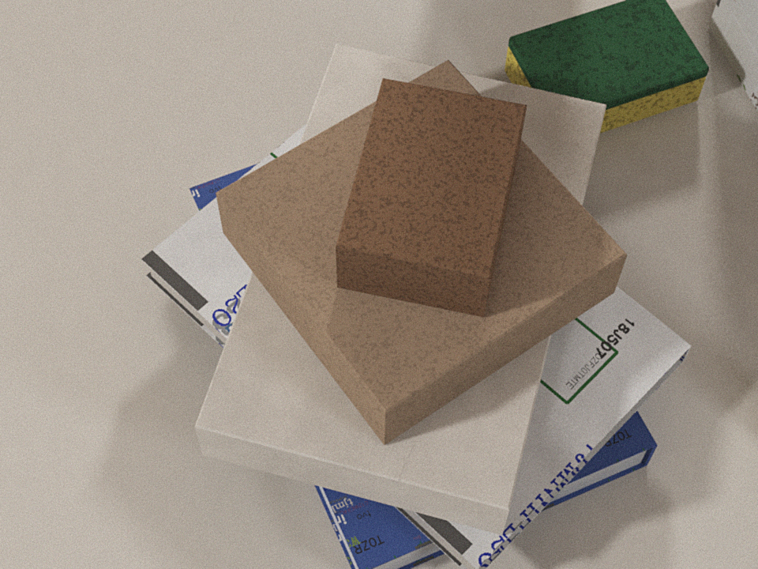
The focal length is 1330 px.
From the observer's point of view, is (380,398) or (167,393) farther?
(167,393)

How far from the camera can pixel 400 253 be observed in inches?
18.88

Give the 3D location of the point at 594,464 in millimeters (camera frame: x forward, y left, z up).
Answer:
(561, -91, -75)

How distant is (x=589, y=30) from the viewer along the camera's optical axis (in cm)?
66.9

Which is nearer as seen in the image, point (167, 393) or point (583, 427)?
point (583, 427)

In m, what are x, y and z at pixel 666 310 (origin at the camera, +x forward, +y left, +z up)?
(0.624, -0.135, -0.012)

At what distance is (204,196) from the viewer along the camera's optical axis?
2.044ft

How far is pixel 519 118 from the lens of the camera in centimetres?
50.8

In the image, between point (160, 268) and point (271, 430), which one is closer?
point (271, 430)

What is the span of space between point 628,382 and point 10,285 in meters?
0.289

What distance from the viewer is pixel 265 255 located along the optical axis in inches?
20.33

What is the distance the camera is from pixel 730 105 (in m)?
0.681

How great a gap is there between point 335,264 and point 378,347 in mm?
39

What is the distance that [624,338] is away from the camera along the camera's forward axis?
572 millimetres

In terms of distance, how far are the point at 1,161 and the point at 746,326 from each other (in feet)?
1.211

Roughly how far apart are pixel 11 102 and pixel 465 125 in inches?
11.04

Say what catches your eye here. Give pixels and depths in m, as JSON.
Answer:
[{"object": "sponge", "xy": [613, 60], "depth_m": 0.661}]

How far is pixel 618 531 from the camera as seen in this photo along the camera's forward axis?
22.56 inches
